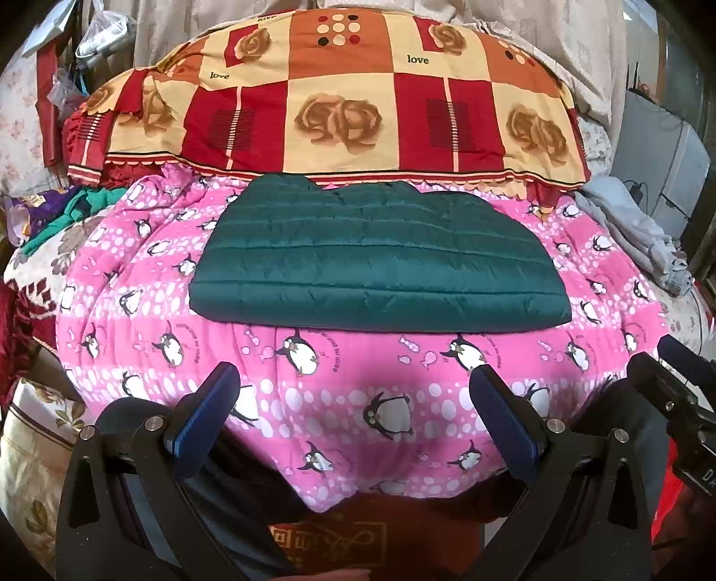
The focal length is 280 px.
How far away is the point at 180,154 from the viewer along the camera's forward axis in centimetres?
48.7

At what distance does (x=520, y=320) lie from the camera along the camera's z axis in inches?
10.97

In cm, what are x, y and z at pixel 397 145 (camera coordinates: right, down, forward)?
(9.9, -34.4, 57.3)

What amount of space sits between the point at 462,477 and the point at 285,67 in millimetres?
910

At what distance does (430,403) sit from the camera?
0.270m

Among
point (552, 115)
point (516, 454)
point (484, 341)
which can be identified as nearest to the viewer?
point (516, 454)

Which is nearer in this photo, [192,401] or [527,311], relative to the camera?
[192,401]

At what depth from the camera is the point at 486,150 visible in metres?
0.564

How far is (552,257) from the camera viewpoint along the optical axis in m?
0.463

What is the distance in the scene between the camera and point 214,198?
0.581m

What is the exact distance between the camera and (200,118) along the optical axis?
511 millimetres

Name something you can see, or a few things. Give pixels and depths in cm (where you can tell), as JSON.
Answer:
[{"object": "dark green quilted jacket", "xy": [376, 259], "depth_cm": 26.8}, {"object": "pink penguin blanket", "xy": [339, 402], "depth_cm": 27.1}, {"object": "red cloth", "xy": [339, 536]}]

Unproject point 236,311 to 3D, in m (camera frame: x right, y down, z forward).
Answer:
(-0.125, 0.020, 0.274)

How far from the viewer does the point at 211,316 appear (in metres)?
0.282

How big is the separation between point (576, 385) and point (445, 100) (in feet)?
2.187

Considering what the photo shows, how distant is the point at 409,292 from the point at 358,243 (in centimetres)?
7.2

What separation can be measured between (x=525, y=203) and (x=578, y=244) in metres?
0.189

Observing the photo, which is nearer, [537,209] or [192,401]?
[192,401]
